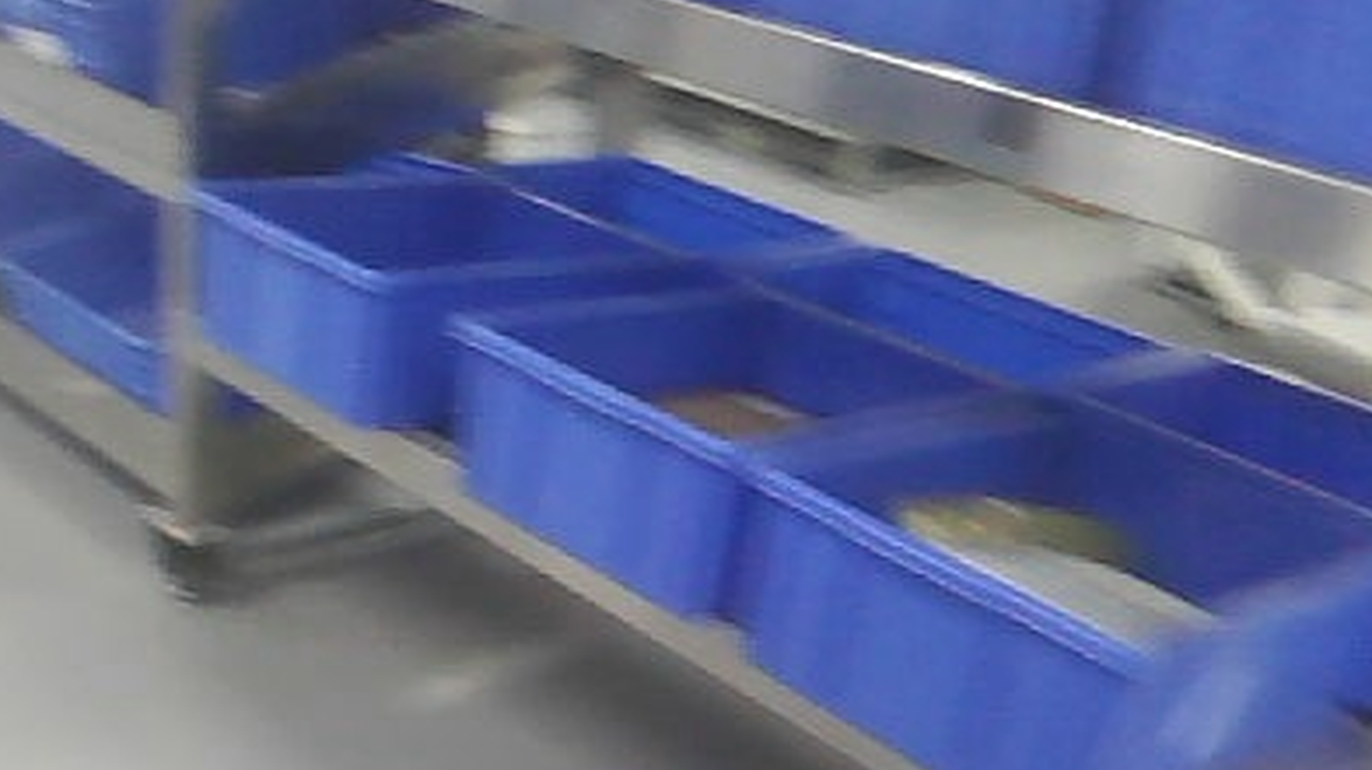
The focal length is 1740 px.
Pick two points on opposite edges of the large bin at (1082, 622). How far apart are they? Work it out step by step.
Physical size: about 52.1 cm
Edges: (760, 488), (1328, 725)
Apparent size = sqrt((1328 - 760)^2 + (725 - 488)^2) = 615 px
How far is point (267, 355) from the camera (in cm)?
193.1
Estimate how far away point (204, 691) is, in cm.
207.1
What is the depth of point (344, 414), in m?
1.818
